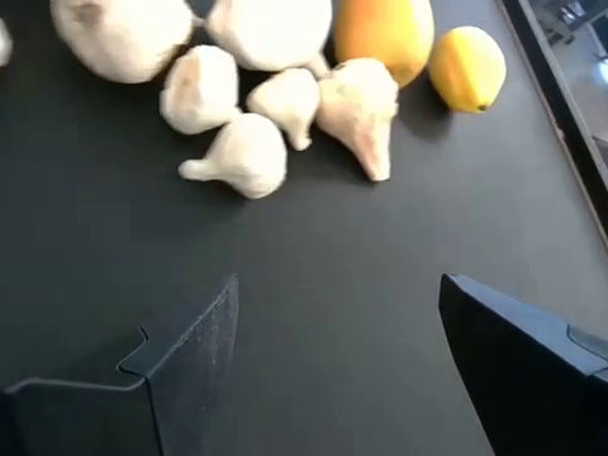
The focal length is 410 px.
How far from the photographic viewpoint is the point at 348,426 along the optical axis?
179 millimetres

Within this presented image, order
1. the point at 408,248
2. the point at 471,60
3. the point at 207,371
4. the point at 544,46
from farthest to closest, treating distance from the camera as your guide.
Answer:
1. the point at 544,46
2. the point at 471,60
3. the point at 408,248
4. the point at 207,371

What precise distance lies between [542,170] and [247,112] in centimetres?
31.0

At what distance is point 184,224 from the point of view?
168 mm

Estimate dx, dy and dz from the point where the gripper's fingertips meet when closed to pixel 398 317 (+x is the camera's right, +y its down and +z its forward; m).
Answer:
(0.037, 0.028, 0.108)

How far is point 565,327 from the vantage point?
7.3 cm

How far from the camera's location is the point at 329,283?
0.656 ft

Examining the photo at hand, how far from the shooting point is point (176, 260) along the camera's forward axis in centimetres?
16.2

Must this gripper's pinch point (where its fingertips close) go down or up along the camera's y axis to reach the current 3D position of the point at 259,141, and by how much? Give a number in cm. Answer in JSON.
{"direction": "up", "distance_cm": 5.3}

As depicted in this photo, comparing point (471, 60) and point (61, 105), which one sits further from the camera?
point (471, 60)

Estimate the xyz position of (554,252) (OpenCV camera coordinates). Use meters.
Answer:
(0.208, 0.021, 0.339)

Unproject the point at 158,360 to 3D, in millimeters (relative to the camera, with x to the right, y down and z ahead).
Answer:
(-22, 20, 63)

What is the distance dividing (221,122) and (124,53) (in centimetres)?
4.2

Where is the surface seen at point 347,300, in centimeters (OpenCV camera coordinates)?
(2.1, 3.6, 20.2)

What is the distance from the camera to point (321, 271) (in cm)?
20.0

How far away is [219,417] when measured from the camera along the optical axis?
0.151 m

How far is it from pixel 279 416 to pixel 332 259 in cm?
7.7

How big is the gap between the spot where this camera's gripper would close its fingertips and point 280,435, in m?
0.084

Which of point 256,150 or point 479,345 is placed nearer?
point 479,345

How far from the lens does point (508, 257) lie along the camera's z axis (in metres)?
0.298

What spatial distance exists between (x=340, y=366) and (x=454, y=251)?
0.395 feet

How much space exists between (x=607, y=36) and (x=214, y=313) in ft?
17.549

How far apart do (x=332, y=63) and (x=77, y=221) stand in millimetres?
179

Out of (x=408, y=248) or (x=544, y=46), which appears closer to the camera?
(x=408, y=248)

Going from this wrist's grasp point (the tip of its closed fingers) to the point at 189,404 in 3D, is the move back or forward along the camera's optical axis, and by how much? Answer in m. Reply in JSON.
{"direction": "back", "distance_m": 0.036}

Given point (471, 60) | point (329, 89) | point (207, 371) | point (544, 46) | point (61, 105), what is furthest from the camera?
point (544, 46)

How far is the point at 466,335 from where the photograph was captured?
0.301 ft
